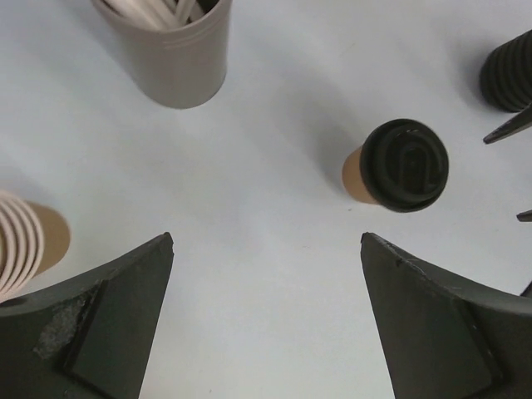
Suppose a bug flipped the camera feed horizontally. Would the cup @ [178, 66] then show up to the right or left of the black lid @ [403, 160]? right
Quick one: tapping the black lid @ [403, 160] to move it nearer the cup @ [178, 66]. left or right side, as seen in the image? right
